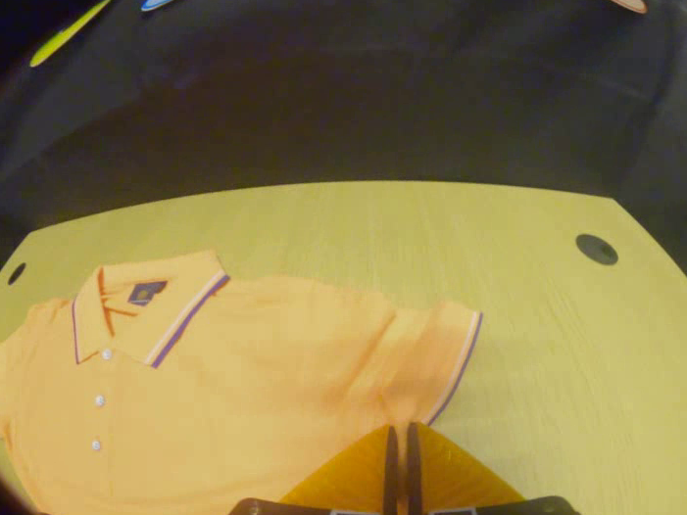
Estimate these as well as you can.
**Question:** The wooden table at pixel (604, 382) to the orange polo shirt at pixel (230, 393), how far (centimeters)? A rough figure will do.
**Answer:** approx 25 cm

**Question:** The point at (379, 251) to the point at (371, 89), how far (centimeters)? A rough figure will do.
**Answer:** approx 21 cm

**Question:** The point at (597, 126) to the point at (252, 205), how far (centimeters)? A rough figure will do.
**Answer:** approx 46 cm

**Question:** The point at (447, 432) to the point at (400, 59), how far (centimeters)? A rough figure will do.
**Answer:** approx 38 cm

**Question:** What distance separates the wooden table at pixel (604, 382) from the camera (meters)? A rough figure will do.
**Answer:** About 0.14 m.

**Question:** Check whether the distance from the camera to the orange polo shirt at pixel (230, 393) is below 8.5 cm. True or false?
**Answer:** False.

